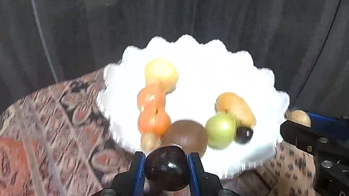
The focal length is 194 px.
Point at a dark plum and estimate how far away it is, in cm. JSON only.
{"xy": [167, 172], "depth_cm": 10.6}
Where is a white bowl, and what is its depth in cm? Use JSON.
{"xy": [263, 90], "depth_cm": 30.5}
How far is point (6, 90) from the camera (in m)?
0.344
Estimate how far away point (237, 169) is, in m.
0.190
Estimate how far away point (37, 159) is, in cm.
24.1
